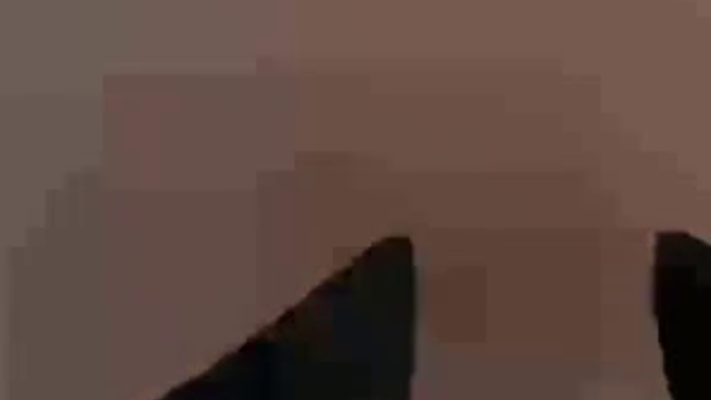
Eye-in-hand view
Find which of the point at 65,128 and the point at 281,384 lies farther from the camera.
the point at 65,128

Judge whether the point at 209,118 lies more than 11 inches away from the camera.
no

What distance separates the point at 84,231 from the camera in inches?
about 5.2 inches

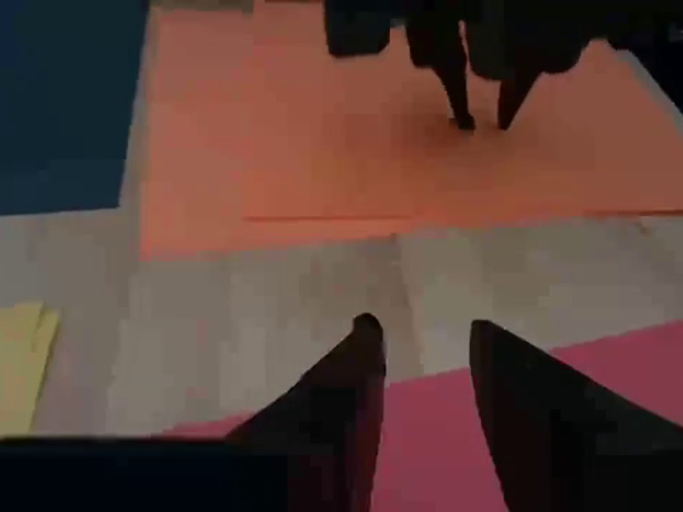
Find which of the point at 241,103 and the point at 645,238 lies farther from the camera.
the point at 241,103

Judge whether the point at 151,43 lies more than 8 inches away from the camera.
yes

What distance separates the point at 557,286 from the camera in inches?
about 9.5 inches

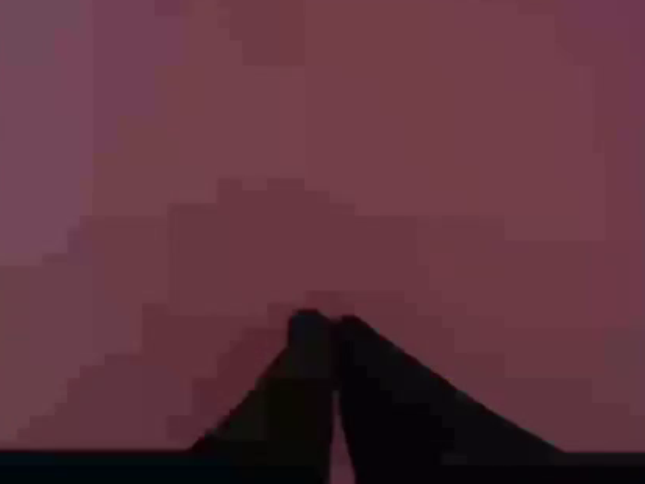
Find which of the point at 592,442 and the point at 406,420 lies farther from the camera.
the point at 592,442

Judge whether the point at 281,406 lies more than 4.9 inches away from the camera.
no

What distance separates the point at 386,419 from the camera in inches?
about 2.8 inches

